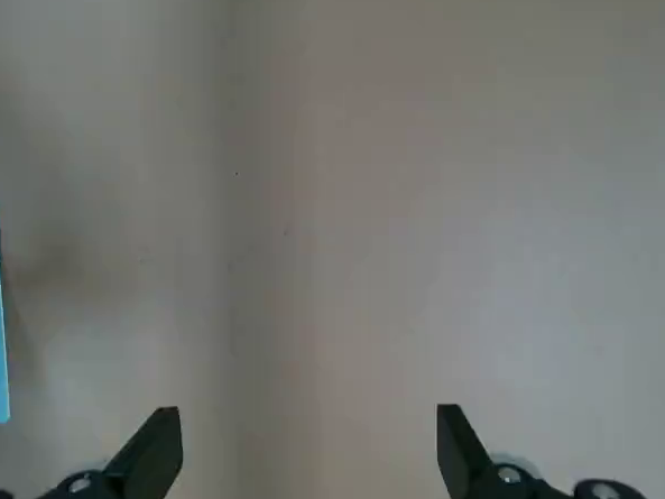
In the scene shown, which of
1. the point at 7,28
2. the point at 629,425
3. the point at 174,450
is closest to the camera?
the point at 174,450

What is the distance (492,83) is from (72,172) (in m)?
0.564

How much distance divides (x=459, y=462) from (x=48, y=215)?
2.078 feet

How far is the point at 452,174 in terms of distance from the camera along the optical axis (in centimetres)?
57.5

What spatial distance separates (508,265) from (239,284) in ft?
1.205

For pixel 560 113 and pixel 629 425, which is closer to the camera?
pixel 560 113

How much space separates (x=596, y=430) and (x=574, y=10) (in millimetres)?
572

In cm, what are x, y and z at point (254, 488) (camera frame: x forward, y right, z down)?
(62.0, -11.3, 34.5)

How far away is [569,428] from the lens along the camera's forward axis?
611mm

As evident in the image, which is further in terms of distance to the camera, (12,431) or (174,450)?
(12,431)

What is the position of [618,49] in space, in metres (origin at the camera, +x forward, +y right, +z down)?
(0.557, 0.370, -0.258)

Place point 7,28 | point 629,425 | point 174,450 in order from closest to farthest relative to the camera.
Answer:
point 174,450, point 7,28, point 629,425

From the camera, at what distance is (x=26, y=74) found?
562mm

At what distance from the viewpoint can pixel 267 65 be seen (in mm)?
561

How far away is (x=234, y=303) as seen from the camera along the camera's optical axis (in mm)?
594

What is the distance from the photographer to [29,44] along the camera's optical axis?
1.830ft

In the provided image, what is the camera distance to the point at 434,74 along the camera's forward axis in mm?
562

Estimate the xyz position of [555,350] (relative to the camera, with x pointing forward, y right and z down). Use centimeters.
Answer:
(59.9, 31.2, 14.1)

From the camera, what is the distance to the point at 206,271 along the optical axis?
23.21 inches

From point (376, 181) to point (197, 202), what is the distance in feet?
0.783

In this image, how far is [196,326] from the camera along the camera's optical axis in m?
0.597

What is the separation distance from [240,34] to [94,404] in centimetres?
54.2

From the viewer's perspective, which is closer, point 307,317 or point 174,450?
point 174,450
